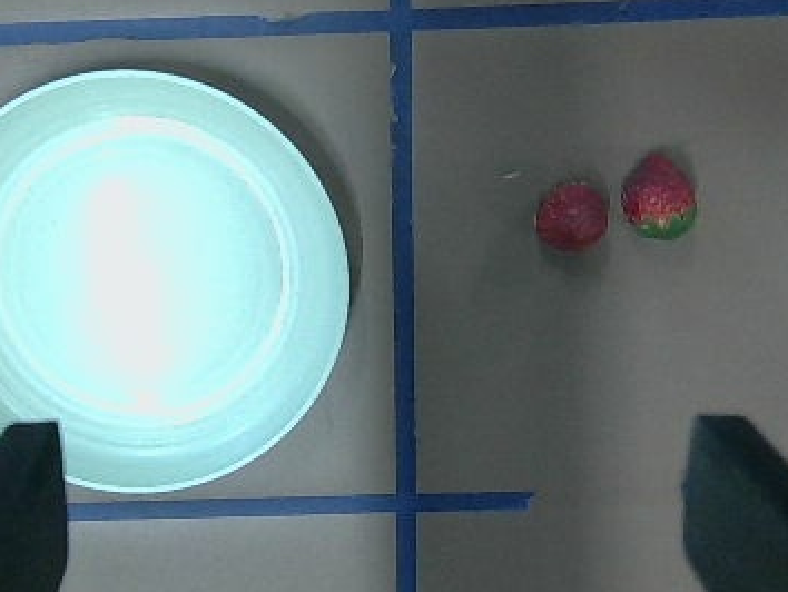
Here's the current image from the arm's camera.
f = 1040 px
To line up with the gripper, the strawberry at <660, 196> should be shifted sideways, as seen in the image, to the left.
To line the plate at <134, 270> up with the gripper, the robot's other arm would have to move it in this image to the right.
